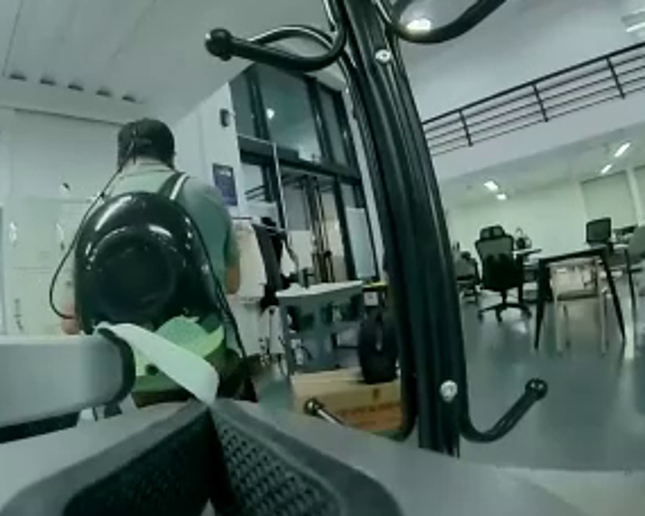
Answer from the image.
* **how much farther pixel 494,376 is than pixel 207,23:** 0.67 meters.
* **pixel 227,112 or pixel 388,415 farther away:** Pixel 227,112.
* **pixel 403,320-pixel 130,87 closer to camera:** Pixel 403,320.
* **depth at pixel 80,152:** 2.25 meters.
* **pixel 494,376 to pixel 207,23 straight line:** 3.24 meters.
